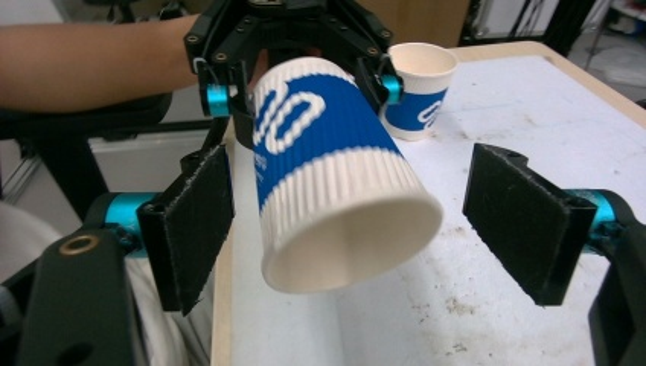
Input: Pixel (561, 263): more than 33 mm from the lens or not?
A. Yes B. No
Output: A.
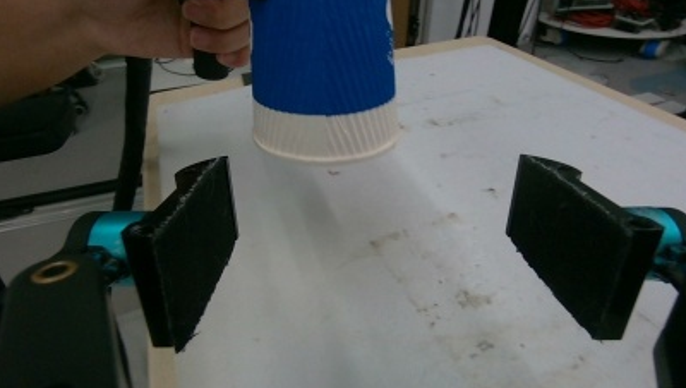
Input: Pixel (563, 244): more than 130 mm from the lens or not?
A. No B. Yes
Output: A.
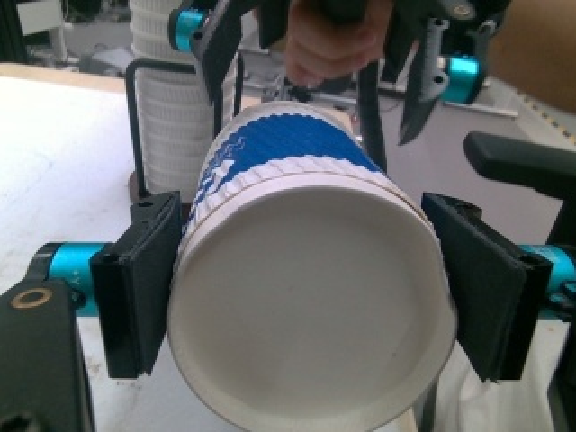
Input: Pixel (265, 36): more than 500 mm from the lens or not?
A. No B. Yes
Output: A.
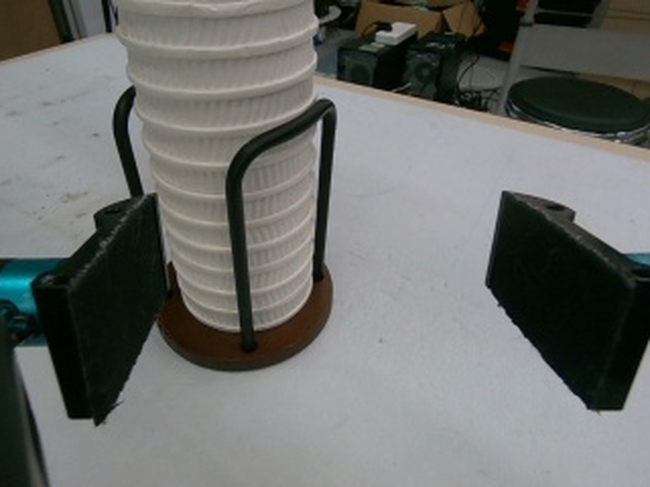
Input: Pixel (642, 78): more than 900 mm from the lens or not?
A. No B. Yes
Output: B.
